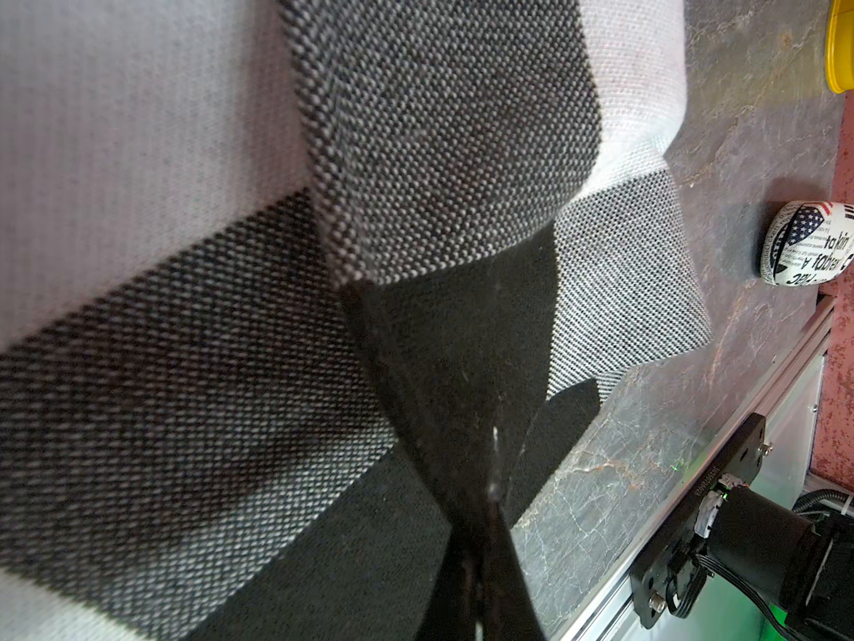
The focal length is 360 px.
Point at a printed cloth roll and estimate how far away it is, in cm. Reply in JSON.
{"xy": [812, 244], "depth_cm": 25.0}
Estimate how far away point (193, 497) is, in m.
0.09
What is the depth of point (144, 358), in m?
0.08
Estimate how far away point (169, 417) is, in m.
0.09
